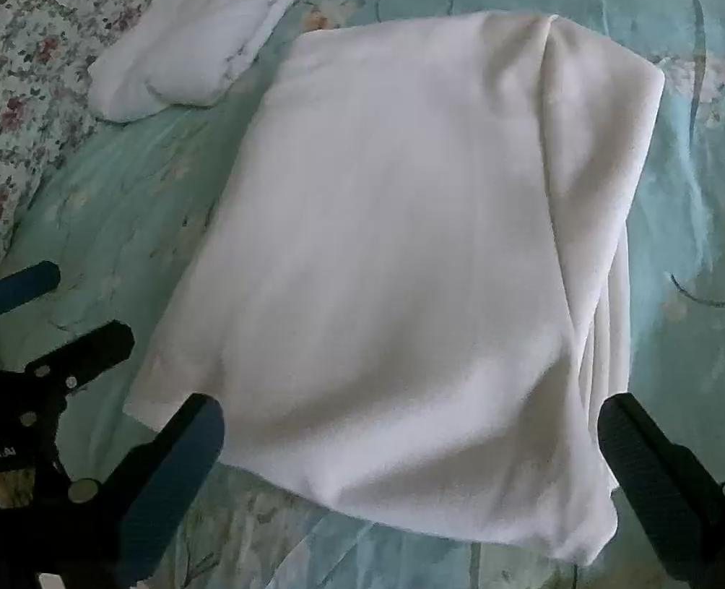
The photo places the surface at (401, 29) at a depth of 0.246 metres.
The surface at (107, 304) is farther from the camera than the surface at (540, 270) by 0.193 metres.
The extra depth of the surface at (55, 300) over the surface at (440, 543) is 0.254 metres.
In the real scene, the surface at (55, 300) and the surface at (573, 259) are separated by 0.500 metres, point to point.
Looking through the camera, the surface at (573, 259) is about 0.173 metres away.
